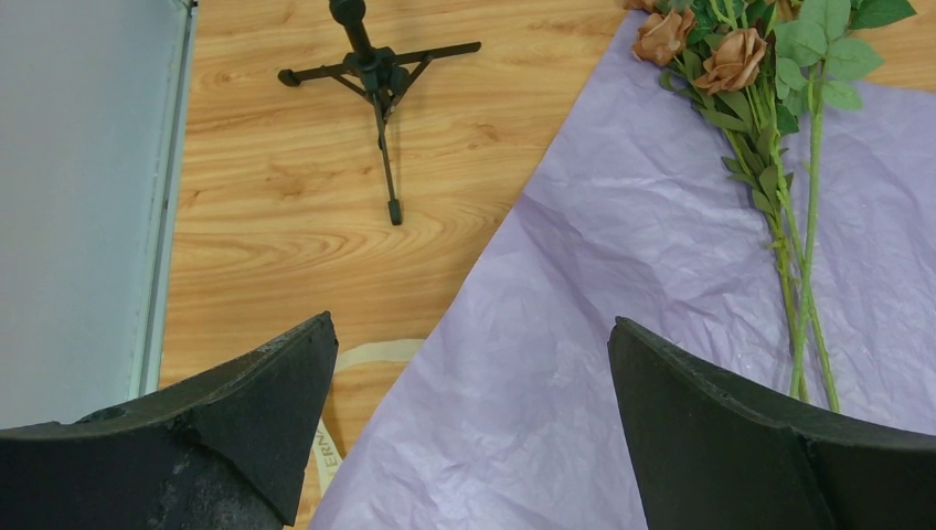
Can you confirm the leafy peach rose branch near (768, 57) lies to the right of the end effector? Reply YES or NO.
Answer:
YES.
Looking at this frame, how far are the fingertips from the lilac paper sheet near (489, 452)? Answer in mm. Answer in a sentence.
Answer:
It measures 179 mm.
Lateral shift needed to align the end effector with the cream ribbon near (397, 350)? Answer in mm. Tell me briefly.
Answer:
Roughly 62 mm to the left.
What's the depth of the leafy peach rose branch near (768, 57) in this frame? Answer in mm. Tell me briefly.
Answer:
362 mm or so.
How far past the fingertips, in the pointing direction, is the cream ribbon near (397, 350)? Answer in mm. Tell me briefly.
Answer:
Still 109 mm.
